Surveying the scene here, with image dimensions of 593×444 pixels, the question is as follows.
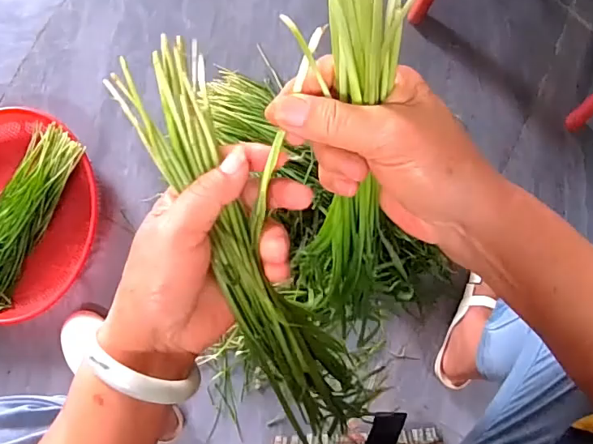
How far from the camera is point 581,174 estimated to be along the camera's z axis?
76.0 cm

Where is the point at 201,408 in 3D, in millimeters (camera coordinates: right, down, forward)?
(-143, 288, 723)

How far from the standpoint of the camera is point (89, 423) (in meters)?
0.250

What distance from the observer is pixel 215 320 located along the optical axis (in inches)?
11.39

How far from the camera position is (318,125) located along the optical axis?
0.245m

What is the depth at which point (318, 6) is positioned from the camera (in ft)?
2.513

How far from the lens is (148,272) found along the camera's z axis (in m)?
0.260

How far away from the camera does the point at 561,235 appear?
0.805 ft

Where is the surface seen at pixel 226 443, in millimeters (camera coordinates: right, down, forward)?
(-102, 343, 713)

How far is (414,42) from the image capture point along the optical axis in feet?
2.534

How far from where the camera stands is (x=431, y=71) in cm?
76.6

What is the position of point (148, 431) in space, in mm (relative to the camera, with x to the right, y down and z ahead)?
(-87, 125, 270)
